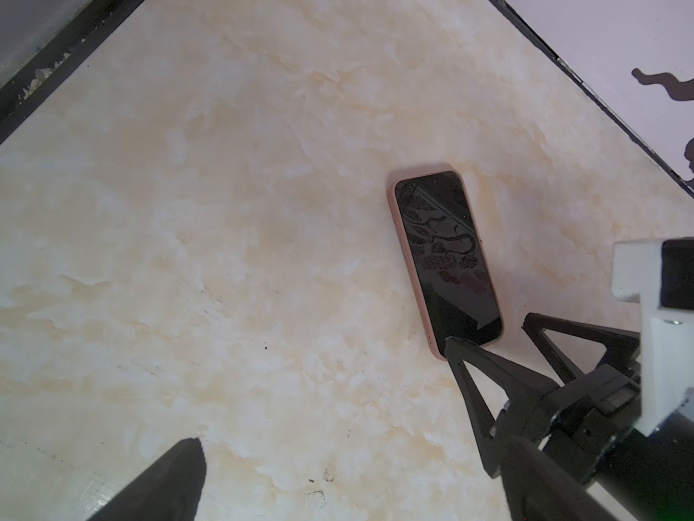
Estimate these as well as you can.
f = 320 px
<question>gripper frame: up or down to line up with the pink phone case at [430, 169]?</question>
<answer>up</answer>
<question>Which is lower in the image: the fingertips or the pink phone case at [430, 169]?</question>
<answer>the fingertips</answer>
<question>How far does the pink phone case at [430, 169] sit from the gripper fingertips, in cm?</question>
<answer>26.0 cm</answer>
